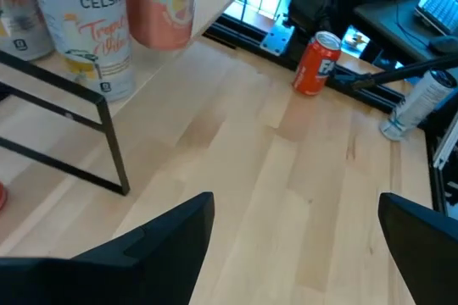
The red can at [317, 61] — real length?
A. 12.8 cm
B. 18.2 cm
A. 12.8 cm
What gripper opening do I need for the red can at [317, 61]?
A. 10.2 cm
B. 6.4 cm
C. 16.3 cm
B. 6.4 cm
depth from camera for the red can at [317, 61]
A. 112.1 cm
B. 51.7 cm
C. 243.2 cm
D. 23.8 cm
B. 51.7 cm
